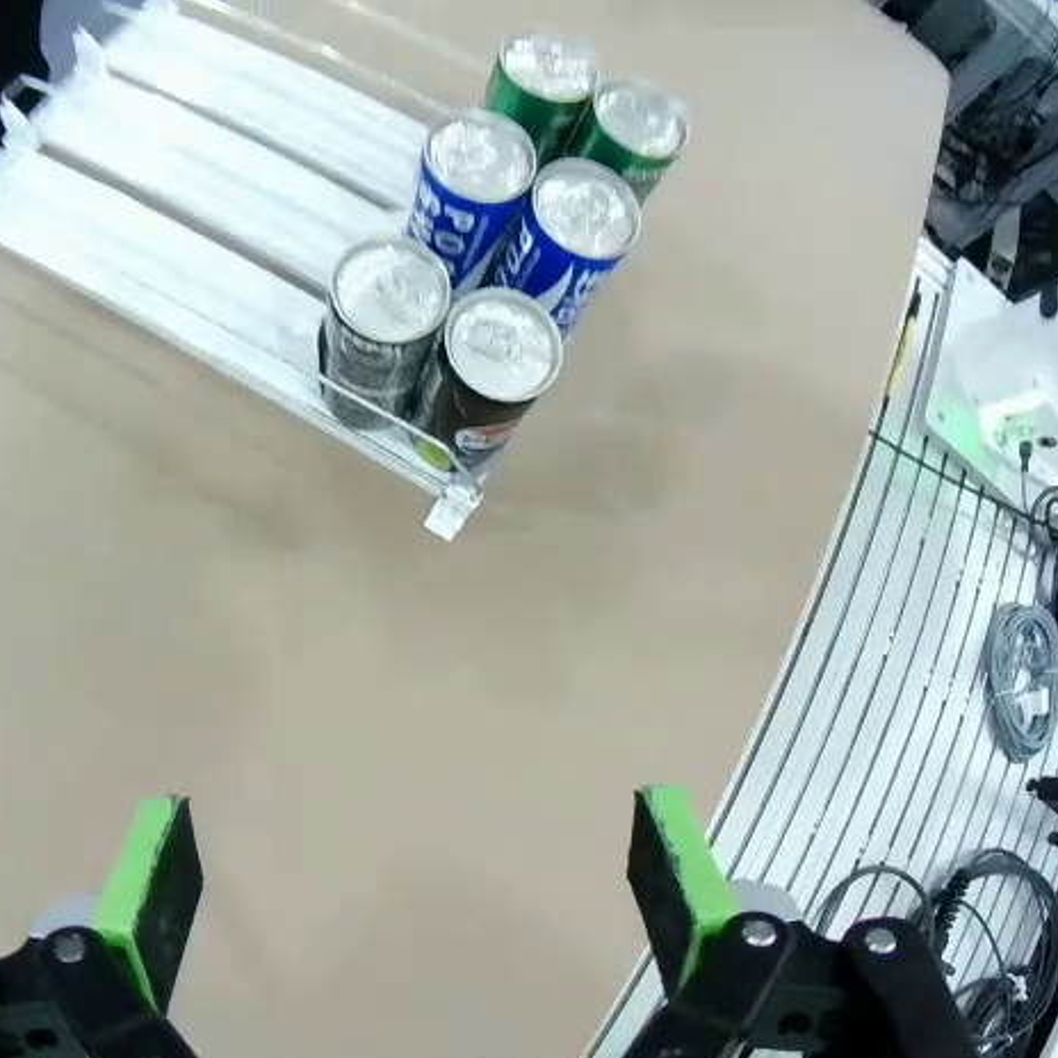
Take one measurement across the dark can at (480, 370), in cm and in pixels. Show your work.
Real size ≈ 4.6 cm
Opposite edges: (441, 340), (528, 406)
Size in pixels = √((528 − 441)² + (406 − 340)²) = 109 px
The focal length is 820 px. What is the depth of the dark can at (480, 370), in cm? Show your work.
Depth = focal length × real size ÷ size in pixels = 820 × 4.6 ÷ 109 = 34.6 cm
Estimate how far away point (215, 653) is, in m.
0.42
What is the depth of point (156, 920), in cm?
11.3
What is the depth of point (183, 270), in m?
0.45
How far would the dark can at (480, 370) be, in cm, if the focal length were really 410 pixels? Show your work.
Depth = focal length × real size ÷ size in pixels = 410 × 4.6 ÷ 109 = 17.3 cm
